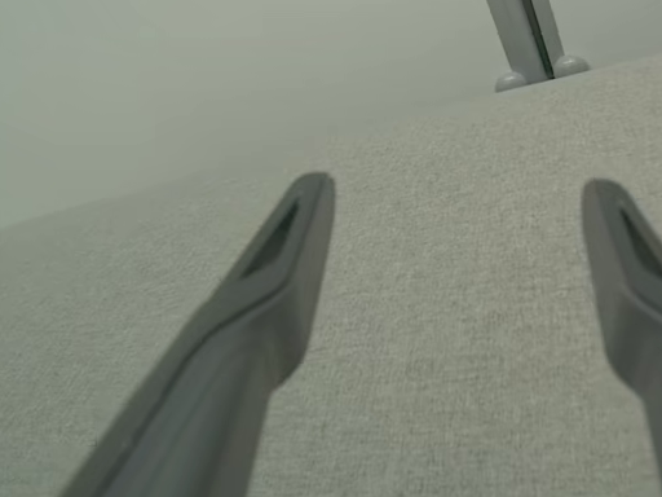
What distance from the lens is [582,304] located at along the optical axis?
231 millimetres

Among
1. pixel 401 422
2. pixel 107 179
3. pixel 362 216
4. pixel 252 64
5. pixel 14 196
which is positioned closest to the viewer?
pixel 401 422

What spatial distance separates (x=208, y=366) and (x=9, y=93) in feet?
3.30

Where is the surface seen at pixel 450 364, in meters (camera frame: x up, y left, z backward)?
(-0.044, -0.045, -0.244)

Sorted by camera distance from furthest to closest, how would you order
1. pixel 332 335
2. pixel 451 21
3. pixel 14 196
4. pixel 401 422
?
pixel 14 196, pixel 451 21, pixel 332 335, pixel 401 422

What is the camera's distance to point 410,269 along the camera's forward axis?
0.967ft

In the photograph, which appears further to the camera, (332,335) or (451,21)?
(451,21)

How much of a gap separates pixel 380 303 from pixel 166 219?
244mm

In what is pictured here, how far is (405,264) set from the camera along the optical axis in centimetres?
30.0

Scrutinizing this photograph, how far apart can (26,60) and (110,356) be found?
0.69 meters

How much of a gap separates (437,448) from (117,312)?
0.778ft

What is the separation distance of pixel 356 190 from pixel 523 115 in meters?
0.11

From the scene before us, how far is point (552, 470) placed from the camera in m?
0.20

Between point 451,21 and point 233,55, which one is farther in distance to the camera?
point 233,55

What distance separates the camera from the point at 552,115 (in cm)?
35.2

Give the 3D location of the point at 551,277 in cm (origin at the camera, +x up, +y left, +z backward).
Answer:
(-1.2, -8.8, -24.9)

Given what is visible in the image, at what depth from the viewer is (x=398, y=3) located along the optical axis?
0.68 m

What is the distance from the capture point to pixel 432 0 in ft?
2.17

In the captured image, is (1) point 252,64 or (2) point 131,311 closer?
(2) point 131,311

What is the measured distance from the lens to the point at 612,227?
86 mm

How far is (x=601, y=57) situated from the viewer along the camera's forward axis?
25.33 inches

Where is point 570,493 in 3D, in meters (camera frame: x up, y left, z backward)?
(-0.073, -0.071, -0.188)

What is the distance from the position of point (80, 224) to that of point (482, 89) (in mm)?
436
